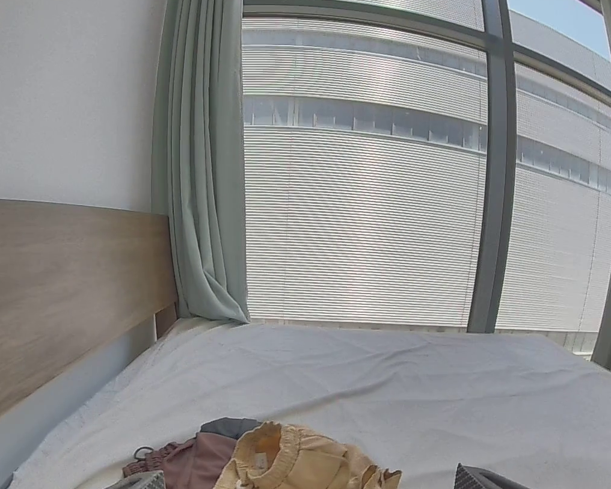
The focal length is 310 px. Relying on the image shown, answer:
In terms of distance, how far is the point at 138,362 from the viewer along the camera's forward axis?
88.0 cm

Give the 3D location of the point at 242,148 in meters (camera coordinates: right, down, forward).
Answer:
(-0.271, -0.423, 1.356)

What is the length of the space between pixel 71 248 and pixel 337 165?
1176 millimetres

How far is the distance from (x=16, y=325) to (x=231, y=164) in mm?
1027

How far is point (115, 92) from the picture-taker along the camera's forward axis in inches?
38.00

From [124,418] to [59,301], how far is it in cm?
31.2

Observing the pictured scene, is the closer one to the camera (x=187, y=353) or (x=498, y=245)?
(x=187, y=353)

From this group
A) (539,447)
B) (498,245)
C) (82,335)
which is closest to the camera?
(539,447)

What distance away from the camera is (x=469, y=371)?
3.150 ft

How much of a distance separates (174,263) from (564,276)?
7.030 feet

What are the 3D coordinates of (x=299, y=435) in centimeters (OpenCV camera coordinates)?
(-0.9, 26.3, 38.0)

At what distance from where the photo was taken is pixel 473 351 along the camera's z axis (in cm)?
117.2

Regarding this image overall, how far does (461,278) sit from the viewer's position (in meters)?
1.613

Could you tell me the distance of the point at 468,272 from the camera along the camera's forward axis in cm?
161.7

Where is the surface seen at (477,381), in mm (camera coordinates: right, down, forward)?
(572, 425, 875)

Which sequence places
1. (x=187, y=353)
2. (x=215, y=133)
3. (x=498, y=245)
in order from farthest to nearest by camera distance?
1. (x=498, y=245)
2. (x=215, y=133)
3. (x=187, y=353)

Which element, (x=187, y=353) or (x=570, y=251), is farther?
(x=570, y=251)

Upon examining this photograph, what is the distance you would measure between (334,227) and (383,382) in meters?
0.830

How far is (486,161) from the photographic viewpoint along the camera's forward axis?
1616 millimetres

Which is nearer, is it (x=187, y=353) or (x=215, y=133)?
(x=187, y=353)

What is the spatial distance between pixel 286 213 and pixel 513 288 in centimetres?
128.2

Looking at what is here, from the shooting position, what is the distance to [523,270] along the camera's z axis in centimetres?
152.7

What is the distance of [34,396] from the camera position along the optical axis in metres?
0.490
